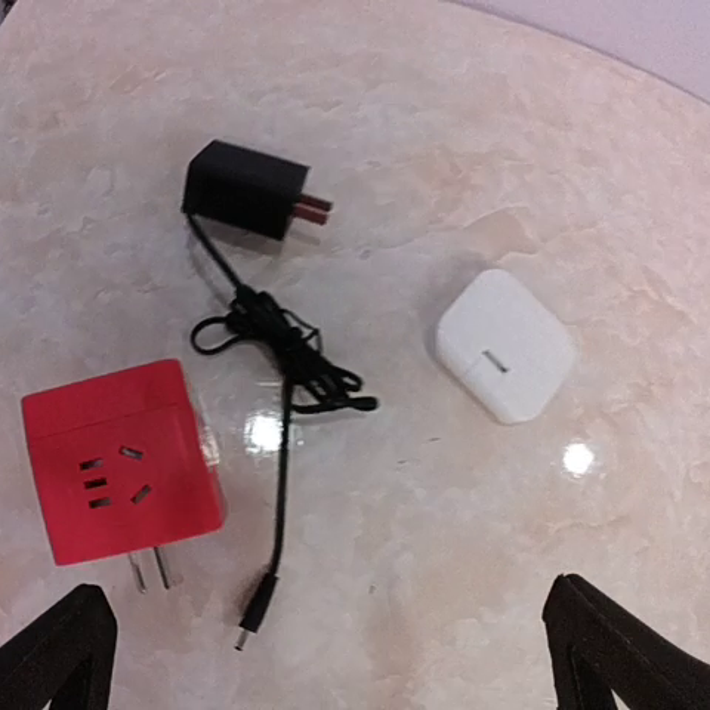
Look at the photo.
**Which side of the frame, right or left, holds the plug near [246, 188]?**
left

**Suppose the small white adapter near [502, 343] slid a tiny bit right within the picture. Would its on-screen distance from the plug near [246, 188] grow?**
yes

